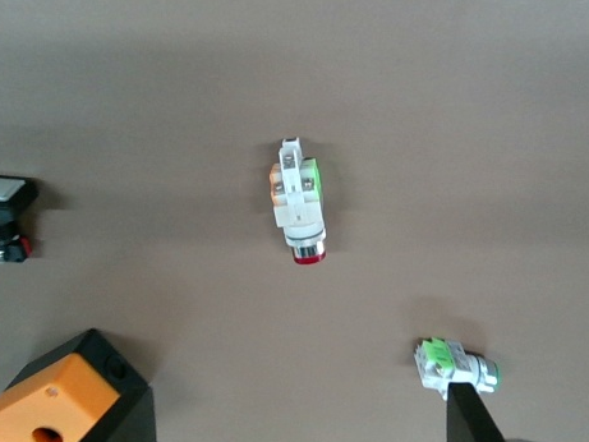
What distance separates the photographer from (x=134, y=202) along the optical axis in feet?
1.171

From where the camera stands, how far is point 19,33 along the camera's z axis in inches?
12.35

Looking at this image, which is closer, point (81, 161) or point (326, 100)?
point (326, 100)

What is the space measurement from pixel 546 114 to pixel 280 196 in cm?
18.4

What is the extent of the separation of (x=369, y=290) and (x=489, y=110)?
0.157m

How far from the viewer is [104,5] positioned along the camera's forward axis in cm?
30.4

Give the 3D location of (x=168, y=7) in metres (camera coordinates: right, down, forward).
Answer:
(-0.076, -0.129, 0.302)

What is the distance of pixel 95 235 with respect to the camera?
0.370 meters

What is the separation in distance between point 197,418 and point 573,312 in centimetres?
32.6

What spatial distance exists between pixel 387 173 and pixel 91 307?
0.249 m

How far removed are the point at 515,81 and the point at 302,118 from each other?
141 millimetres

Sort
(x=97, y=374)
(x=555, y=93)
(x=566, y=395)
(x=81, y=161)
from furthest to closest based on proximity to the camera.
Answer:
(x=566, y=395), (x=97, y=374), (x=81, y=161), (x=555, y=93)

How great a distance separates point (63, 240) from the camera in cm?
37.3

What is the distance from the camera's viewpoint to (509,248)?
356 mm

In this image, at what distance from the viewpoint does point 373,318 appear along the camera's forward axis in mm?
388

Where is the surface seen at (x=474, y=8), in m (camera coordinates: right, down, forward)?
(0.110, -0.130, 0.291)

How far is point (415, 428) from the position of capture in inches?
17.04

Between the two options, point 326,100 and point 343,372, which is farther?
point 343,372

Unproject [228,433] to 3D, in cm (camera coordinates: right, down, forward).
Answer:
(-5.8, 18.7, 44.5)

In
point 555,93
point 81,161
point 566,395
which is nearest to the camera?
point 555,93

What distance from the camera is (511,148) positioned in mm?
325

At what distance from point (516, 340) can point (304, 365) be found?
0.571 ft

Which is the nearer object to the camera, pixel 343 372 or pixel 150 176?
pixel 150 176
